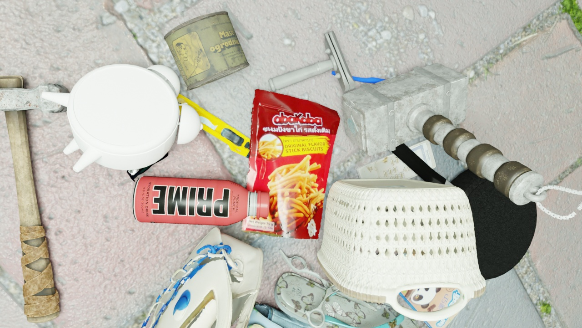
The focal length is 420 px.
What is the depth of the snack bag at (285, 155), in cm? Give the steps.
Edges: (298, 98), (279, 235)
Physical size across the line of sight: about 20.7 cm
Apparent size = sqrt((298 - 279)^2 + (235 - 98)^2) = 138 px
Depth = focal length * physical size / apparent size = 420 * 20.7 / 138 = 63.0 cm
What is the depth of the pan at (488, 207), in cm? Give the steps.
Edges: (403, 143), (500, 276)
Physical size across the line of sight: about 27.5 cm
Apparent size = sqrt((500 - 403)^2 + (276 - 143)^2) = 165 px
Depth = focal length * physical size / apparent size = 420 * 27.5 / 165 = 70.0 cm
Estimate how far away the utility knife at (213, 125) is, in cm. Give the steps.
Edges: (178, 100), (249, 150)
Physical size across the line of sight: about 12.5 cm
Apparent size = sqrt((249 - 178)^2 + (150 - 100)^2) = 87 px
Depth = focal length * physical size / apparent size = 420 * 12.5 / 87 = 60.3 cm
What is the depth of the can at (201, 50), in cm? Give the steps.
Edges: (175, 62), (236, 36)
Physical size across the line of sight: about 8.8 cm
Apparent size = sqrt((236 - 175)^2 + (62 - 36)^2) = 66 px
Depth = focal length * physical size / apparent size = 420 * 8.8 / 66 = 56.0 cm
